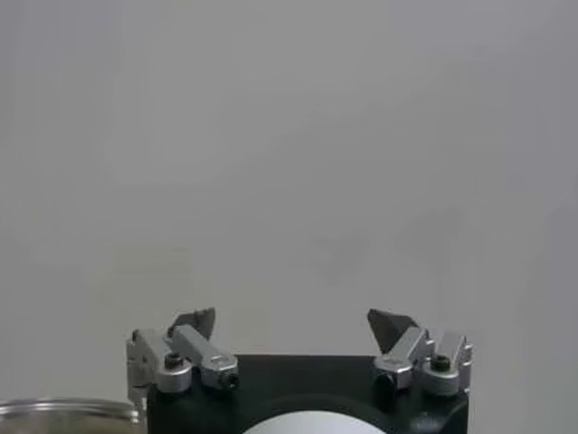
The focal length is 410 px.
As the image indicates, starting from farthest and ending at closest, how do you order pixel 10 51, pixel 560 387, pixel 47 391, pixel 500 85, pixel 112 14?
pixel 10 51 → pixel 112 14 → pixel 47 391 → pixel 500 85 → pixel 560 387

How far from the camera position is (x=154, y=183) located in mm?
678

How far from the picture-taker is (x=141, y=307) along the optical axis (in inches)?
25.42

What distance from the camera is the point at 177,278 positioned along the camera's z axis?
0.63 metres

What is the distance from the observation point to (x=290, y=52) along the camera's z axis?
63.3cm

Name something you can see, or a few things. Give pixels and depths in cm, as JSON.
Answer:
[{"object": "steamer", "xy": [0, 424], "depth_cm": 38.8}]

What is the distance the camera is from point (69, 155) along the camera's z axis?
75.1cm

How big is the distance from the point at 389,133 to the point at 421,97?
0.208 feet

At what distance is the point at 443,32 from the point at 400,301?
0.37 metres

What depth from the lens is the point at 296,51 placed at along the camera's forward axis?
629 mm

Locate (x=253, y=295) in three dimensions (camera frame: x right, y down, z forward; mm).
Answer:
(-52, 114, 588)

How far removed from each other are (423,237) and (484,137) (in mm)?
149

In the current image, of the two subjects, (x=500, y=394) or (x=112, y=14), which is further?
(x=112, y=14)

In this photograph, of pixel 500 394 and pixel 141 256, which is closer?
pixel 500 394

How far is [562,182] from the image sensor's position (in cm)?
49.6

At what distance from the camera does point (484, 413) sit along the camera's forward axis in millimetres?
476

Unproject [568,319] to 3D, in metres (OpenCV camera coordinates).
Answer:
(0.320, 0.117, 0.471)

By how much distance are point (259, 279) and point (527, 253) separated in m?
0.34
